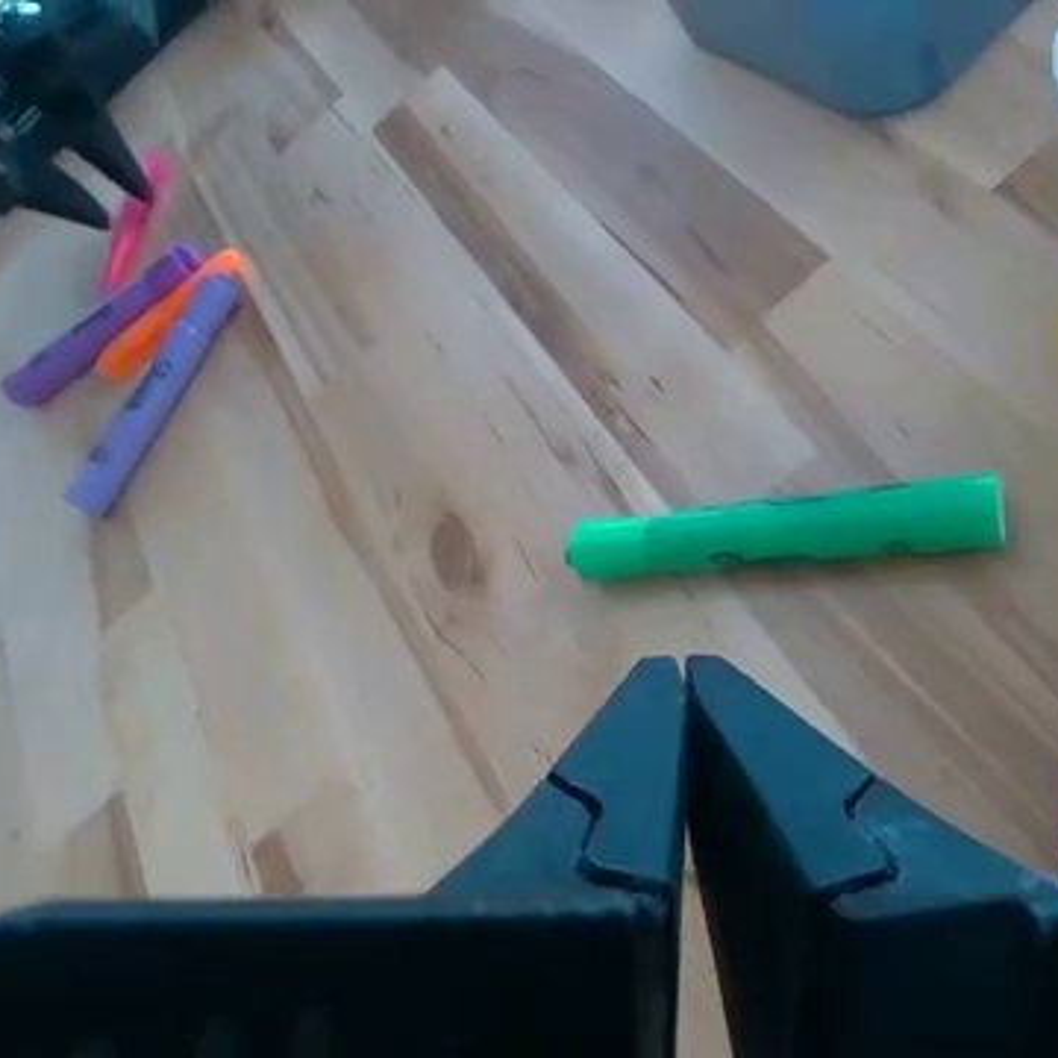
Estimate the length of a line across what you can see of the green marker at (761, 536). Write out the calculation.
Real size ≈ 11.9 cm
Edges: (568, 558), (1004, 510)
Apparent size = √((1004 - 568)² + (558 - 510)²) = 439 px
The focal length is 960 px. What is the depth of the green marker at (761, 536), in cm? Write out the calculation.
Distance = focal length × real size / apparent size = 960 × 11.9 / 439 = 26.0 cm
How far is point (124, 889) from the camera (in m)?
0.329
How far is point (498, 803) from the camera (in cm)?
27.7
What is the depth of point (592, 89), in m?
0.378
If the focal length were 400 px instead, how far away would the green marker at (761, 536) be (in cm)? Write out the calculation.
Distance = focal length × real size / apparent size = 400 × 11.9 / 439 = 10.8 cm
